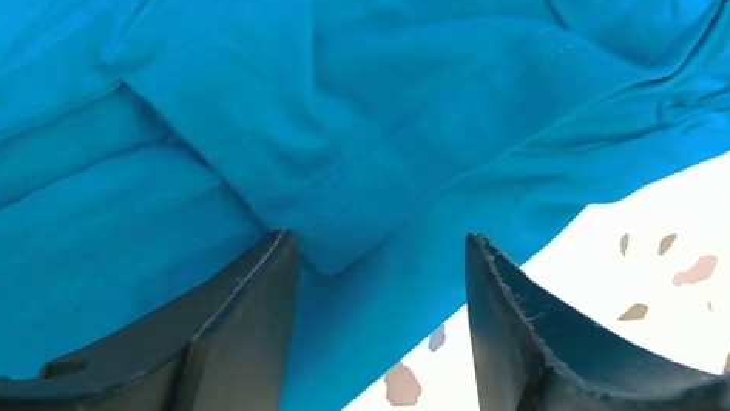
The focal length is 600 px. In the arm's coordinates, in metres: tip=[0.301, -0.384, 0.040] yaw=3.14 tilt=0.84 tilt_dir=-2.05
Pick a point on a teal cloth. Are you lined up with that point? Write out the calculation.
Teal cloth: at (383, 14)
Going straight down, the gripper lands at: (353, 227)
Error right in the picture ≈ 0.011 m
Error up in the picture ≈ 0.057 m
Picture right, in the arm's axes = (cos(yaw), sin(yaw)) = (cos(3.14), sin(3.14)) = (-1.000, 0.002)
Picture up, in the arm's axes = (-sin(yaw), cos(yaw)) = (-0.002, -1.000)
Move = error right * picture right + error up * picture up = 0.011 * (-1.000, 0.002) + 0.057 * (-0.002, -1.000) = (-0.011, -0.057) m
Target = tip + move = (0.301, -0.384) + (-0.011, -0.057) = (0.290, -0.441) m
Length of the move = sqrt((-0.011)^2 + (-0.057)^2) = 0.058 m
Lined up (within 0.02 m)? 0.058 >= 0.02, so no
